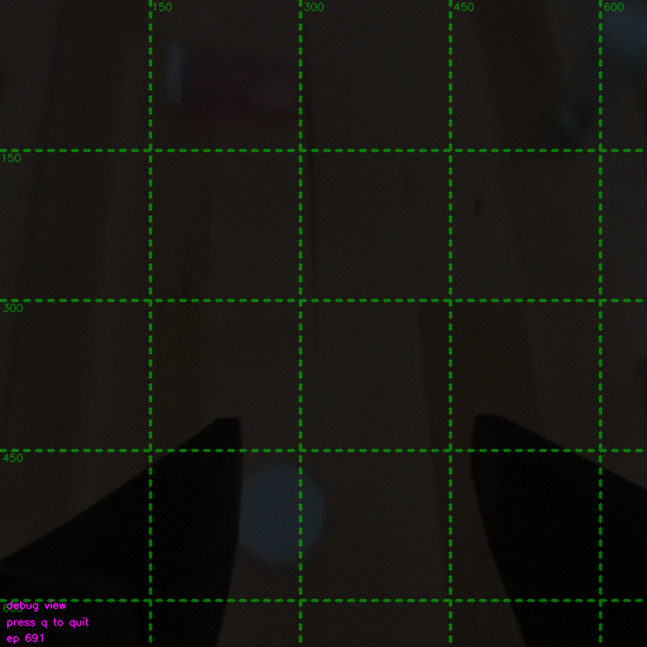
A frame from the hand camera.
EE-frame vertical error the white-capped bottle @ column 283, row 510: down: 1.9 inches
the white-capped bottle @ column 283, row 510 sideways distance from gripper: left: 0.6 inches
